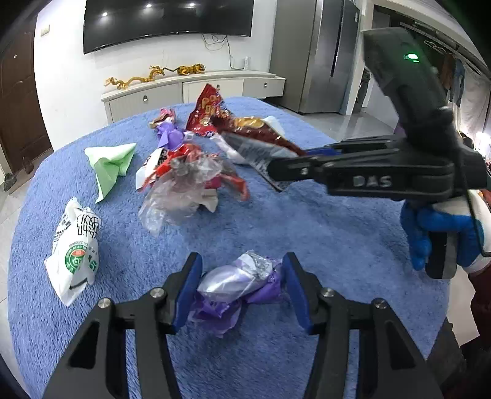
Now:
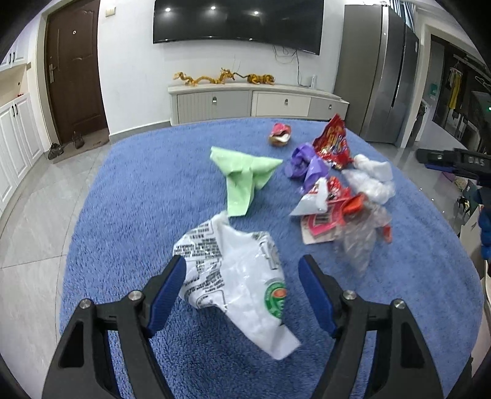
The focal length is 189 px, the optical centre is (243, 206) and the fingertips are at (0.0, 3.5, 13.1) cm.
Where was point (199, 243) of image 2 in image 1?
[64, 227]
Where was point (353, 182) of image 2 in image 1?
[223, 145]
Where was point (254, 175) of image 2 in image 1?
[113, 162]
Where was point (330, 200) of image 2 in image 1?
[157, 168]
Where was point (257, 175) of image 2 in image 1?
[118, 162]
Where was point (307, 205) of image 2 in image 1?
[140, 177]
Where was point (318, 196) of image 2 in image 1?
[147, 167]
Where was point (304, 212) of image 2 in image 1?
[139, 184]
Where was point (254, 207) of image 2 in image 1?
[118, 191]
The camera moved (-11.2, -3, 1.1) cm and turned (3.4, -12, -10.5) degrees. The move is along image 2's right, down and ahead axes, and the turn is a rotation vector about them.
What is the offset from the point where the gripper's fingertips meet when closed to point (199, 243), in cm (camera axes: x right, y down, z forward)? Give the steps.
In image 1: (64, 227)
Lens distortion: too large to triangulate
Depth ≈ 14.4 cm
Right of the camera = (x − centre x) × depth / focal length = (199 − 243) × 14.4 / 189 = -3.4 cm
Down from the camera = (y − centre y) × depth / focal length = (243 − 206) × 14.4 / 189 = 2.8 cm
From the fingertips = (right, down, depth) − fingertips = (-3.4, 2.8, 14.4) − (0.0, 3.5, 13.1) = (-3.4, -0.7, 1.3) cm
If I closed now, would that point be between the fingertips? maybe
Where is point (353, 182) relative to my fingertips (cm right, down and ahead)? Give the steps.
In image 1: (223, 145)
Lens distortion: too large to triangulate
Depth ≈ 22.0 cm
Right of the camera ≈ 14.8 cm
Down from the camera ≈ -3.2 cm
From the fingertips = (right, down, depth) − fingertips = (14.8, -3.2, 22.0) − (0.0, 3.5, 13.1) = (14.8, -6.7, 8.9) cm
If I closed now, would that point be between the fingertips? no
